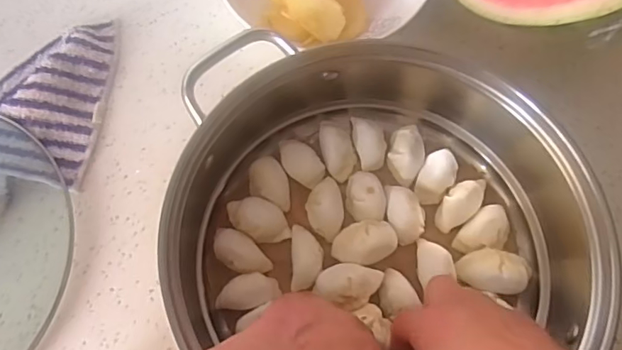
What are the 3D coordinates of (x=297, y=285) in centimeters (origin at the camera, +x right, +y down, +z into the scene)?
(-1.0, 8.2, 37.9)

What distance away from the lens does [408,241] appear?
15.38 inches

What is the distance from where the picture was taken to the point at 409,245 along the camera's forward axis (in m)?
0.395

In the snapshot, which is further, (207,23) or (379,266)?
(207,23)

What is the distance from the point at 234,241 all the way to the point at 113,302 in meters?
0.105

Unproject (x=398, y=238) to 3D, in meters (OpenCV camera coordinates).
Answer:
(0.067, 0.049, 0.388)

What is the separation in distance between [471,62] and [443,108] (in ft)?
0.237

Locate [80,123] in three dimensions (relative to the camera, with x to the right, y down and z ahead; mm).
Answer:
(-200, -44, 427)

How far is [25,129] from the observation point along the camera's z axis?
1.374 ft

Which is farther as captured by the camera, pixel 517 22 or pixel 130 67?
pixel 130 67

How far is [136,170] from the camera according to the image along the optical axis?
0.421 m

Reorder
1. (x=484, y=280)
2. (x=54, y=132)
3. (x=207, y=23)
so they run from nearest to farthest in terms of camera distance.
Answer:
(x=484, y=280) → (x=54, y=132) → (x=207, y=23)

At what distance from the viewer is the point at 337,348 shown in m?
0.282

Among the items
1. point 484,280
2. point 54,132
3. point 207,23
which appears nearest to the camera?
point 484,280

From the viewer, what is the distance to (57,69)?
432 mm

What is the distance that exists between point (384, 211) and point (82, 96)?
28.0cm

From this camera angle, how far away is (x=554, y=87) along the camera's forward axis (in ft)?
1.493

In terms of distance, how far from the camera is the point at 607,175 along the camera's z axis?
1.404 ft

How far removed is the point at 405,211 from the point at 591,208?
4.71 inches

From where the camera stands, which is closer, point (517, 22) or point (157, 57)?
point (517, 22)

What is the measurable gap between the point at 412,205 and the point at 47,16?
0.390 m

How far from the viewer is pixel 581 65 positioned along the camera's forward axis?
464mm

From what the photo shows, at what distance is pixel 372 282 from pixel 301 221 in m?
0.074
